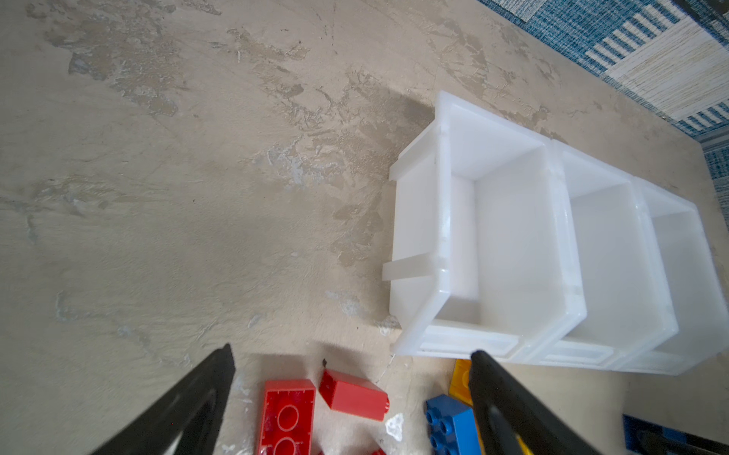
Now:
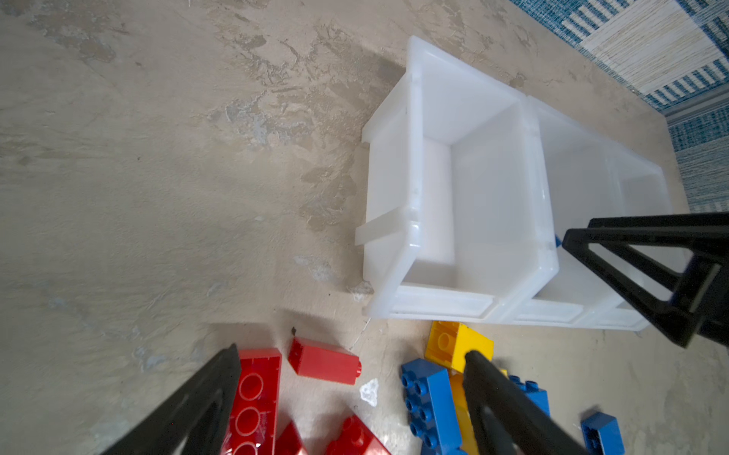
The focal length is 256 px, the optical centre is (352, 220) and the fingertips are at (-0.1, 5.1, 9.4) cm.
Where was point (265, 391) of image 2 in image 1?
[300, 422]
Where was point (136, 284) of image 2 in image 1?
[189, 315]
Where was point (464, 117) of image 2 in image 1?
[488, 158]
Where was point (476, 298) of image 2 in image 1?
[502, 338]
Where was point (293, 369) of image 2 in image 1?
[326, 402]
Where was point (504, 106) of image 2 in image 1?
[529, 149]
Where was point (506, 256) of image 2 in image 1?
[532, 297]
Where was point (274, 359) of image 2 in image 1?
[309, 392]
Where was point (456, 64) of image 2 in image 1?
[483, 115]
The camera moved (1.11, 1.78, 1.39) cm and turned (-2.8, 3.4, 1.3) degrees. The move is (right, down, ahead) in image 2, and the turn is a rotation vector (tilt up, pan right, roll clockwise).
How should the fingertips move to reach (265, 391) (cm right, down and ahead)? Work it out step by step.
In image 1: (300, 422)
Lens distortion: small
Corrected for the turn = (300, 422) rotated by (2.8, -3.4, -1.3) degrees = (291, 406)
Shift in x = 291 - 265 = 26 px
Pixels from centre = 291 - 352 = -61 px
Depth = (focal length · move right - pixels from centre · move ahead) / shift = (256 · 1.11 - (-61) · 1.39) / 26 = (284.16 - (-84.79)) / 26 = 368.95 / 26 = 14.2 cm
Right of the camera ≈ -4.8 cm
Down from the camera ≈ 8.9 cm
From the fingertips = (right, down, depth) - fingertips = (-4.8, 8.9, 14.2) - (-0.1, 5.1, 9.4) = (-4.7, 3.8, 4.8) cm
If I closed now, would that point be between the fingertips? no
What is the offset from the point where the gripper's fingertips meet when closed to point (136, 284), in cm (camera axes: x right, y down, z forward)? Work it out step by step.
In image 1: (189, 315)
Lens distortion: small
Corrected for the turn = (189, 315) rotated by (2.8, -3.4, -1.3) degrees = (172, 308)
Shift in x = 172 - 136 = 36 px
Pixels from centre = 172 - 352 = -180 px
Depth = (focal length · move right - pixels from centre · move ahead) / shift = (256 · 1.11 - (-180) · 1.39) / 36 = (284.16 - (-250.2)) / 36 = 534.36 / 36 = 14.8 cm
Right of the camera ≈ -12.5 cm
Down from the camera ≈ 3.5 cm
From the fingertips = (right, down, depth) - fingertips = (-12.5, 3.5, 14.8) - (-0.1, 5.1, 9.4) = (-12.4, -1.6, 5.4) cm
If I closed now, would that point be between the fingertips? no
